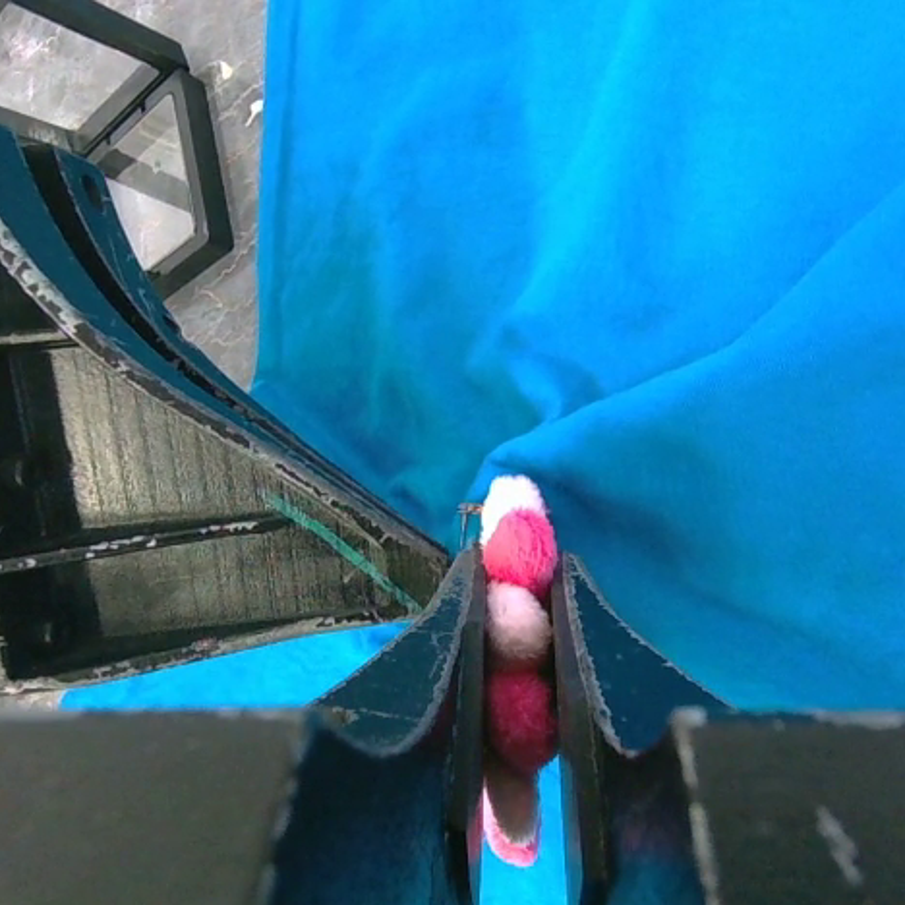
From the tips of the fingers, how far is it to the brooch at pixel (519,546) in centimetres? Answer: 1.7
